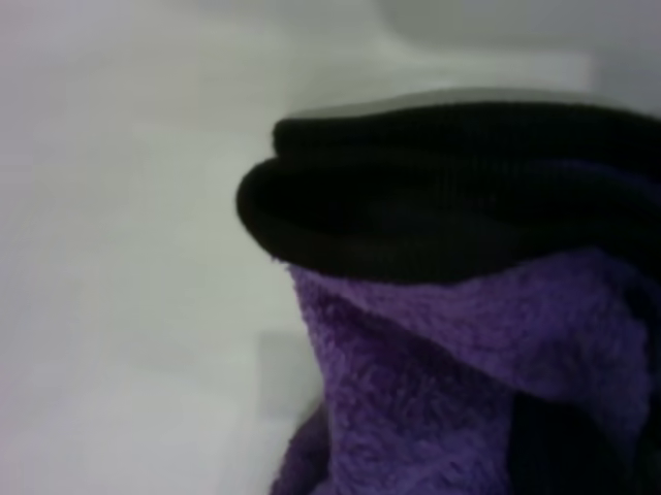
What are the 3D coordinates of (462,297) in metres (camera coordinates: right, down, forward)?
(0.023, 0.008, 0.106)

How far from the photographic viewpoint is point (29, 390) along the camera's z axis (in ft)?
0.462

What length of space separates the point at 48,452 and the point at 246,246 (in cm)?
7.2

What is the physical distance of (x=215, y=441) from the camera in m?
0.139

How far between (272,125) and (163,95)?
20 millimetres

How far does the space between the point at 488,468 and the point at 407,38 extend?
2.95 inches

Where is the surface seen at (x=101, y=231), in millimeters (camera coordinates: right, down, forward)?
(-44, -4, 125)

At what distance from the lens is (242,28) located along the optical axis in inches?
4.28

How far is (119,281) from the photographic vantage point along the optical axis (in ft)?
0.422

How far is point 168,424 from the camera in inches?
5.48

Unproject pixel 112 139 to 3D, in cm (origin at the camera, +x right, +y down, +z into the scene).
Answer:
(-4.0, -2.1, 11.9)

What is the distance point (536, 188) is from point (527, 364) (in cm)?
3.1

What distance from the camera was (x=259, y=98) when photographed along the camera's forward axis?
11.2 centimetres

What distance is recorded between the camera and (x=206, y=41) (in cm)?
11.0

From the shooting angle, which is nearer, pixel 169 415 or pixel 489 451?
pixel 489 451

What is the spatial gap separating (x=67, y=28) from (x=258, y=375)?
0.076 m

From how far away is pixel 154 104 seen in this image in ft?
0.378

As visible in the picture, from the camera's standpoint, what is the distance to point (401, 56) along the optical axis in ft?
0.350

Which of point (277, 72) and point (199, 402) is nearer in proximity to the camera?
point (277, 72)

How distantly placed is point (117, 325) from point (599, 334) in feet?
0.306

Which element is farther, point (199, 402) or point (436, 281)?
point (199, 402)
